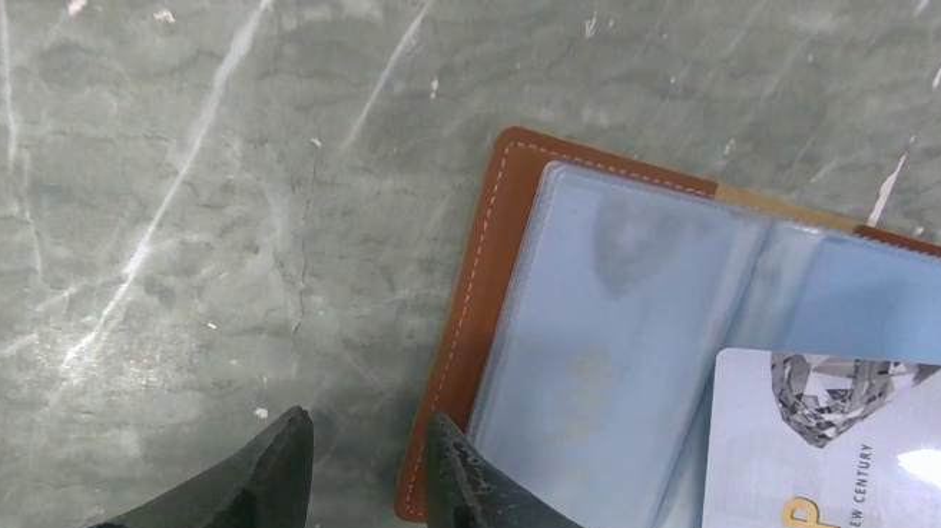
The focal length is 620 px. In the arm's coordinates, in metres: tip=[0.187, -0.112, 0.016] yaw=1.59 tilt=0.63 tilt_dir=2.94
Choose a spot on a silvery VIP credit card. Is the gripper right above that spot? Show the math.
Silvery VIP credit card: at (851, 440)
Where the gripper would land: (360, 400)
Offset right in the image ≈ 0.110 m
Offset up in the image ≈ 0.000 m
Image right, in the arm's axes = (cos(yaw), sin(yaw)) = (cos(1.59), sin(1.59)) = (-0.019, 1.000)
Image up, in the arm's axes = (-sin(yaw), cos(yaw)) = (-1.000, -0.019)
Move = offset right × image right + offset up × image up = 0.110 × (-0.019, 1.000) + 0.000 × (-1.000, -0.019) = (-0.002, 0.110) m
Goal = tip + move = (0.187, -0.112) + (-0.002, 0.110) = (0.185, -0.002) m
Distance to move = √((-0.002)² + 0.110²) = 0.110 m
Lined up (within 0.02 m)? 0.110 ≥ 0.02, so no
